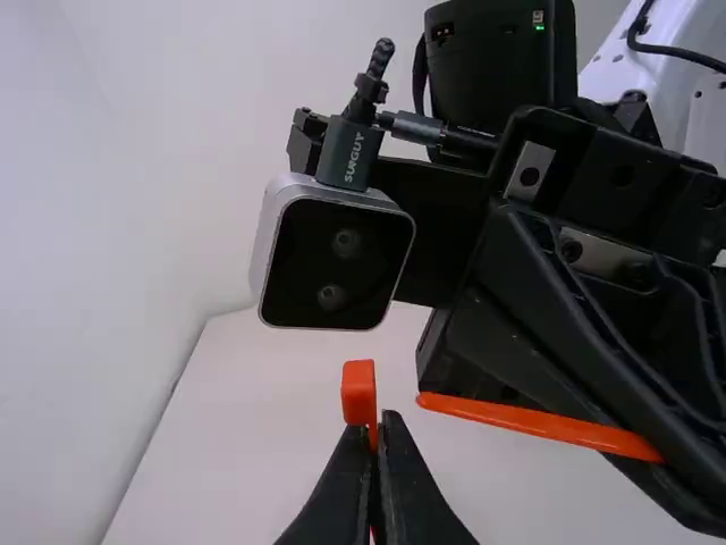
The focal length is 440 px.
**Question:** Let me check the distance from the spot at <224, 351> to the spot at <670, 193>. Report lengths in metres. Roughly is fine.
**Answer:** 0.85

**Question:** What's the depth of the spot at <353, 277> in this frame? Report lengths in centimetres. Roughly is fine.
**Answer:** 13

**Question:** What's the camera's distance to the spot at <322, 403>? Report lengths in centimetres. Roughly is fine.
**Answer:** 66

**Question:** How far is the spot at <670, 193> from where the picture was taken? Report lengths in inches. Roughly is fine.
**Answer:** 5

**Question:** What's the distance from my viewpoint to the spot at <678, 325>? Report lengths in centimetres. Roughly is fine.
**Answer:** 11

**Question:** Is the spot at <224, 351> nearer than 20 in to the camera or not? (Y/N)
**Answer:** N

